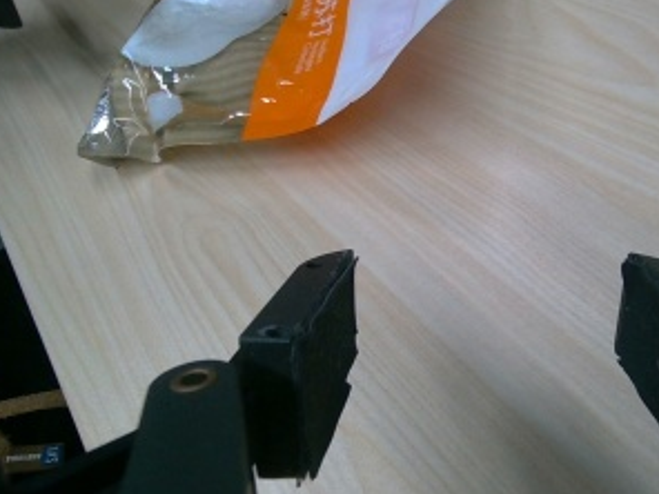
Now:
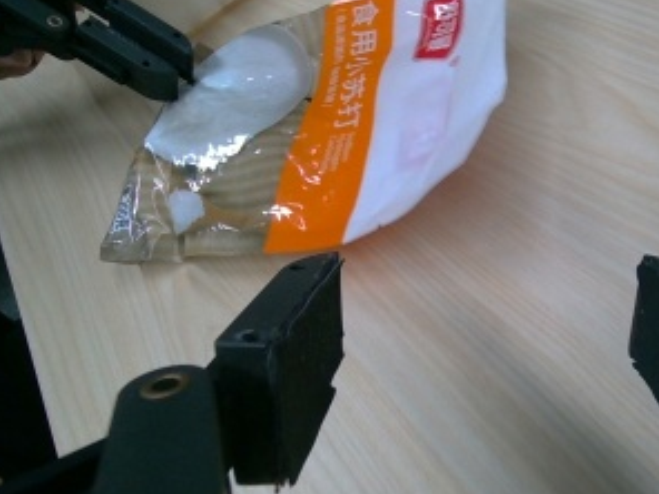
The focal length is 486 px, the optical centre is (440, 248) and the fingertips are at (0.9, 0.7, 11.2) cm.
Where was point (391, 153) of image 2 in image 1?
[362, 52]
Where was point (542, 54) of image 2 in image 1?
out of view
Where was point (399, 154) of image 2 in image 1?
[369, 51]
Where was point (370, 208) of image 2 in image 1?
[342, 94]
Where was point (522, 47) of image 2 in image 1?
out of view
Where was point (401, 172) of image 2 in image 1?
[371, 64]
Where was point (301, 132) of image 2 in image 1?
[277, 40]
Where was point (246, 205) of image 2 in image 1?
[224, 102]
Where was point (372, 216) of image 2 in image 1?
[344, 100]
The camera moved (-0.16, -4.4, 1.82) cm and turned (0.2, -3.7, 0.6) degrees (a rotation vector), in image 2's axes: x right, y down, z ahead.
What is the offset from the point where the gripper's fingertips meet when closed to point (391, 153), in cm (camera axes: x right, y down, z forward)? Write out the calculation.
Same point in image 1: (362, 52)
Lens distortion: small
Corrected for the turn = (362, 52) rotated by (-0.2, 3.7, -0.6) degrees = (392, 56)
Parallax in y = 56 − 153 = -97 px
Pixels from centre = 56 − 248 = -192 px
Depth = (focal length × move down − pixels from centre × move ahead) ÷ parallax = (486 × (-4.4) − (-192) × 1.82) ÷ (-97) = (-2138.4 − (-349.44)) ÷ (-97) = -1788.96 ÷ (-97) = 18.4 cm
Right of the camera = (x − centre x) × depth ÷ focal length = (391 − 440) × 18.4 ÷ 486 = -1.9 cm
Down from the camera = (y − centre y) × depth ÷ focal length = (153 − 248) × 18.4 ÷ 486 = -3.6 cm
From the fingertips = (right, down, depth) − fingertips = (-1.9, -3.6, 18.4) − (0.9, 0.7, 11.2) = (-2.8, -4.3, 7.2) cm
Between the fingers? no
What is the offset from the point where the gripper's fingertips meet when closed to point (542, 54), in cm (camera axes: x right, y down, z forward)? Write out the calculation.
Same point in image 1: out of view, so can't triangulate
Estimated depth ≈ 22.8 cm
Right of the camera = (x − centre x) × depth ÷ focal length = (542 − 440) × 22.8 ÷ 486 = 4.8 cm
Down from the camera = (y − centre y) × depth ÷ focal length = (54 − 248) × 22.8 ÷ 486 = -9.1 cm
From the fingertips = (right, down, depth) − fingertips = (4.8, -9.1, 22.8) − (0.9, 0.7, 11.2) = (3.9, -9.8, 11.6) cm
Between the fingers? no
